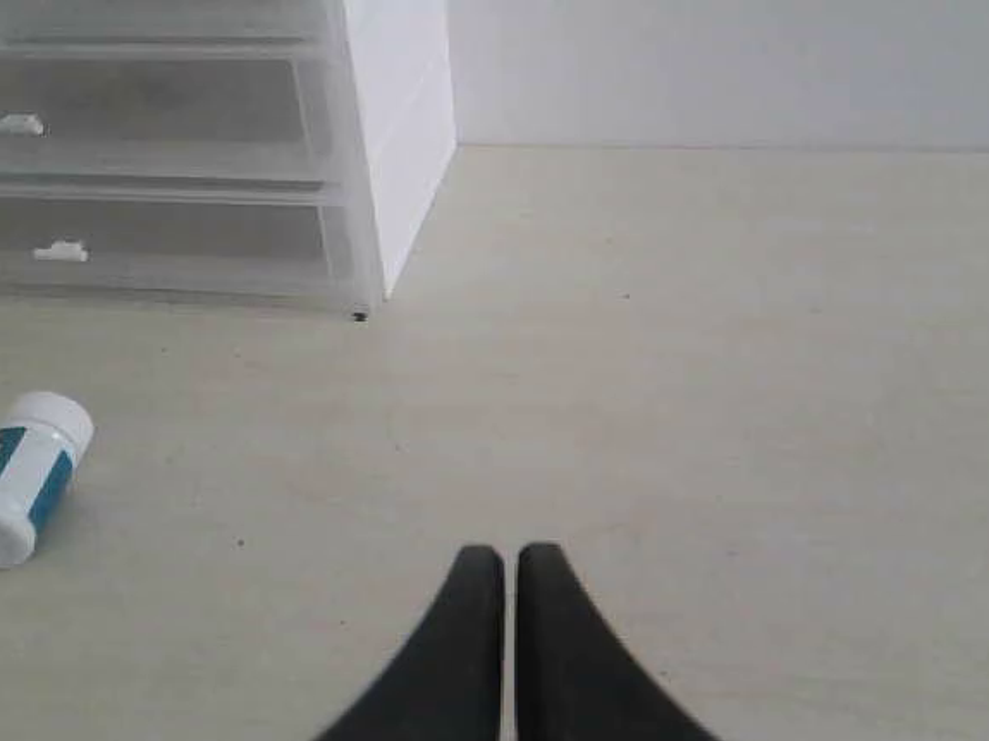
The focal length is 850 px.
Along the gripper's pointing direction, would the bottle seen at x=23, y=471 lie beyond a 30 cm advance?
Answer:
no
Which way is the bottle seen at x=23, y=471, left or right of the gripper jaws?
Answer:
left
